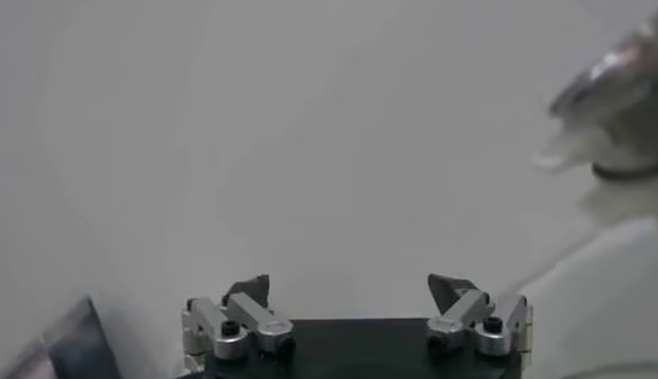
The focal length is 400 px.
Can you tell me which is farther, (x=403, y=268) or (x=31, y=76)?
(x=31, y=76)

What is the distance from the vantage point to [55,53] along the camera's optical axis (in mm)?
795

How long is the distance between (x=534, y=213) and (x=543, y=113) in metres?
0.157

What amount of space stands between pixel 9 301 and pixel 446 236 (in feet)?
3.101

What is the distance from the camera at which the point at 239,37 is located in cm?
70.3

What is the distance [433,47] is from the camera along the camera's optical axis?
0.637m

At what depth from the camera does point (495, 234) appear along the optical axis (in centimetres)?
63.6

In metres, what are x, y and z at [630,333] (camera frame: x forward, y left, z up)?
(0.379, -0.292, -0.140)

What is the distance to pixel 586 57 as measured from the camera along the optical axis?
59.1 centimetres

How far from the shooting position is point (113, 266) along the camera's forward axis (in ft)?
2.626

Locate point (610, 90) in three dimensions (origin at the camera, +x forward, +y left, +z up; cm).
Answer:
(26.8, -19.3, 6.8)

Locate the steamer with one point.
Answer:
(644,78)

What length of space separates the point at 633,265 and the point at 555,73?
30.3 cm

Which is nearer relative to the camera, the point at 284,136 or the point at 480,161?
the point at 480,161

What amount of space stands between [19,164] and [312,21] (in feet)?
2.296

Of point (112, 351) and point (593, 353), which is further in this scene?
point (112, 351)

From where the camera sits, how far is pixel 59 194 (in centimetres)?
82.3

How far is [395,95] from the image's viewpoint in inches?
25.95
